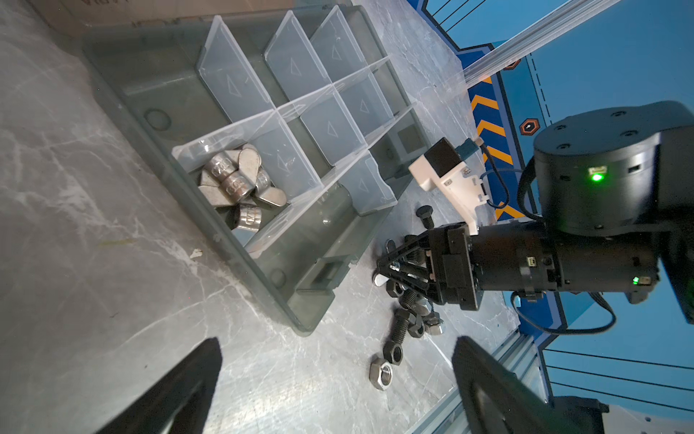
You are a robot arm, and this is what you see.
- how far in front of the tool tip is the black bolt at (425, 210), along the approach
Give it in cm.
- 27.4 centimetres in the pointing direction.
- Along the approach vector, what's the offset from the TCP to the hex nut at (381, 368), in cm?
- About 9.6 centimetres.
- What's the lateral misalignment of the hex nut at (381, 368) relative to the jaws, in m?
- 0.047 metres right to line up with the hex nut at (381, 368).
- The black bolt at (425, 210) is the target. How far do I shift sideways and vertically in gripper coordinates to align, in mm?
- The sideways and vertical offset from the gripper's axis to the black bolt at (425, 210) is 138 millimetres right and 76 millimetres down.
